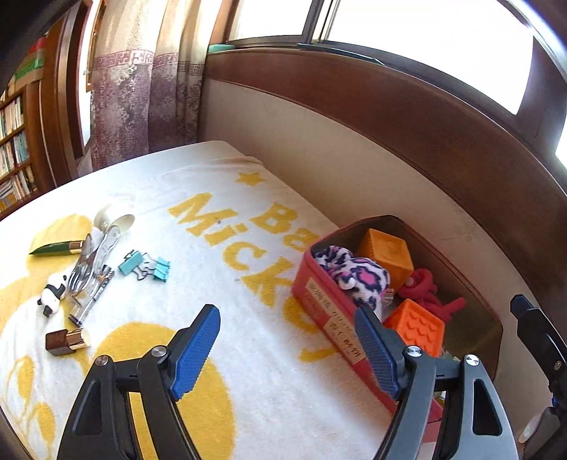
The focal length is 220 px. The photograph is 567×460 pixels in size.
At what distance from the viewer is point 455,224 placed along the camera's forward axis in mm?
209

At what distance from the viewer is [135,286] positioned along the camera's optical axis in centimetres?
19.0

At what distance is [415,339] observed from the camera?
0.483 feet

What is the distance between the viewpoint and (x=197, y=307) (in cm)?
19.3

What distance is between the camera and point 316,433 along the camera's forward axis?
0.418 feet

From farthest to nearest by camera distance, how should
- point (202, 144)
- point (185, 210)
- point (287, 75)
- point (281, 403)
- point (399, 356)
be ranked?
point (202, 144)
point (287, 75)
point (185, 210)
point (281, 403)
point (399, 356)

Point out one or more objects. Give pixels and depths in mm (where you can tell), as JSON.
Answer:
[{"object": "pink leopard-print plush", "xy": [358, 276], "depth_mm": 161}, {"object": "green tube", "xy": [53, 248]}, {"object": "red knotted foam roller", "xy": [425, 294], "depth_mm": 224}, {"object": "red rectangular tin container", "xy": [330, 311], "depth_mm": 180}]

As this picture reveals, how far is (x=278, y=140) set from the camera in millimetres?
426

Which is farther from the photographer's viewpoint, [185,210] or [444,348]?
[185,210]

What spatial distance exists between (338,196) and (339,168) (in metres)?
0.049

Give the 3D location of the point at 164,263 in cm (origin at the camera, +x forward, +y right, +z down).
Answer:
(21.1, -13.2, 1.7)

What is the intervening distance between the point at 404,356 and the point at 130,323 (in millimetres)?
218

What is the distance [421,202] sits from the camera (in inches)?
9.48

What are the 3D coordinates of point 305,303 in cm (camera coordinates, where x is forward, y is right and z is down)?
(21.0, 1.9, 5.5)

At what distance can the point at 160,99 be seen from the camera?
52.9cm

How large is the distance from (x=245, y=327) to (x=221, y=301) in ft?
0.119

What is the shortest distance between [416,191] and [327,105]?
194mm

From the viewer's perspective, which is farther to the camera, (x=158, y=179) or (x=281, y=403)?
(x=158, y=179)
